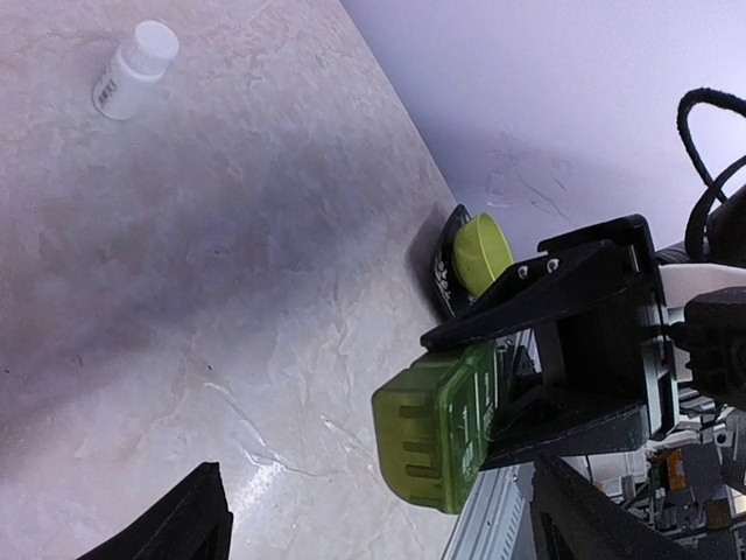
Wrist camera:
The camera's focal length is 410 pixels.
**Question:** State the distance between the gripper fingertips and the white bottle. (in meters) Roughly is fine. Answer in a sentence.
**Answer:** I'd put it at 0.22m.

